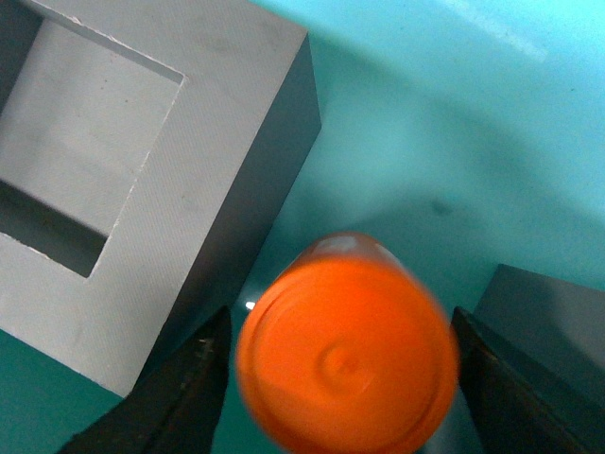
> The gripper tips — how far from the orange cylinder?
~23 mm
